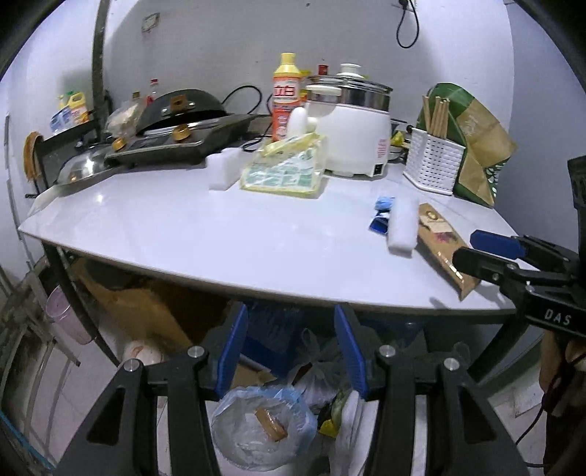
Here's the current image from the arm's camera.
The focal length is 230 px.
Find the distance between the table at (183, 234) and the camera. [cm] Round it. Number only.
24
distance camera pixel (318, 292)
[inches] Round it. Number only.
7
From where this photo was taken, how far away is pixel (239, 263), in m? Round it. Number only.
0.21
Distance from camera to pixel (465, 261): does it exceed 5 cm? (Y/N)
Y.
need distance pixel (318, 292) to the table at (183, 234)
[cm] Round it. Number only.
17
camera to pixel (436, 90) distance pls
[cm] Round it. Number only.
34
